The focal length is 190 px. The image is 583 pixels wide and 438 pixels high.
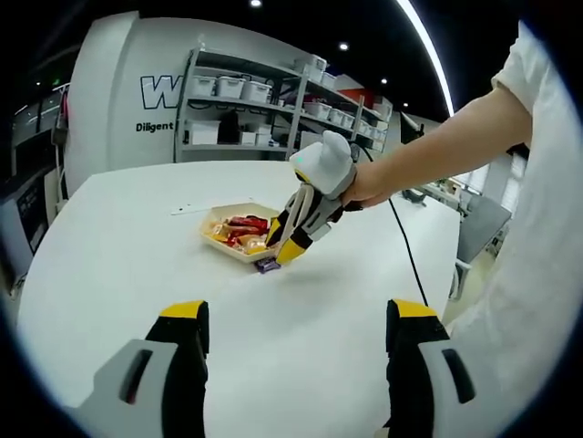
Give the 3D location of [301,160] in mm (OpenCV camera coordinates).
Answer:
(9, -77, 247)

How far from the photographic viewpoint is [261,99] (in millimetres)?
2020

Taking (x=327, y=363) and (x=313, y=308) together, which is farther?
(x=313, y=308)

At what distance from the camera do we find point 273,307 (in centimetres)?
26.4

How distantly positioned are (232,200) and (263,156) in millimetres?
2552

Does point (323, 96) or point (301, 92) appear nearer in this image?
point (301, 92)

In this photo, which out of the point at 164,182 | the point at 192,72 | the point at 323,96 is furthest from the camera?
the point at 323,96

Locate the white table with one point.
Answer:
(109, 265)

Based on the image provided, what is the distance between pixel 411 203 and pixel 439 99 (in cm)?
477.2

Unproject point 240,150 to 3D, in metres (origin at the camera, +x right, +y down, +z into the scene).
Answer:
(-0.814, -1.013, 2.675)

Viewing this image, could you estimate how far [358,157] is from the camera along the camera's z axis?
343.6 cm

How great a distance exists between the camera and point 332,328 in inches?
9.61

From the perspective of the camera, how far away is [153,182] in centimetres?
59.1

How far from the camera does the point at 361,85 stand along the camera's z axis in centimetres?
371.7

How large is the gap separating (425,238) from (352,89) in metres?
4.417

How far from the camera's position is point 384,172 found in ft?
0.854

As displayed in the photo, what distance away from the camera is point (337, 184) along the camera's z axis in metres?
0.257

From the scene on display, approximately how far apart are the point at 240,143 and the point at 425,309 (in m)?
2.598
